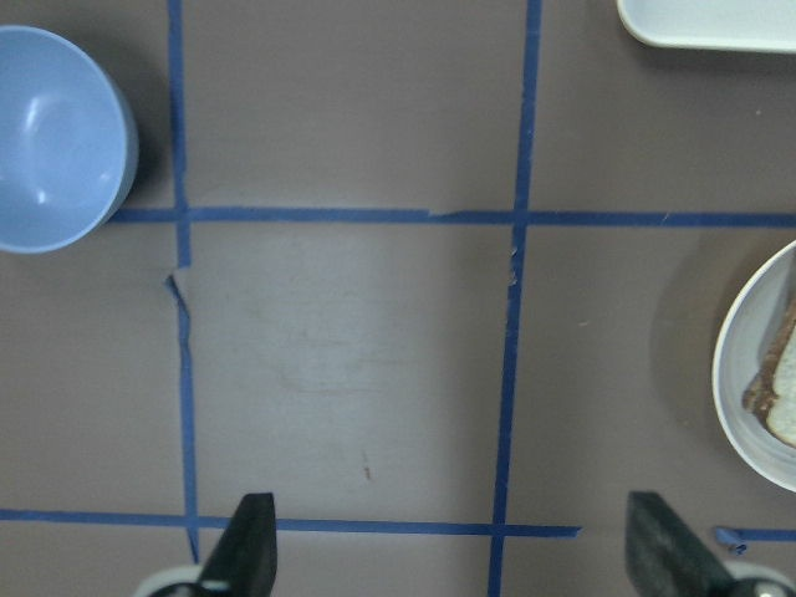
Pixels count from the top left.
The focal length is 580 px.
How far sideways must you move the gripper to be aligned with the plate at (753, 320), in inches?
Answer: About 8.8 in to the right.
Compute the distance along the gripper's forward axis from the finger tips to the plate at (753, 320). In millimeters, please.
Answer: 234 mm forward.
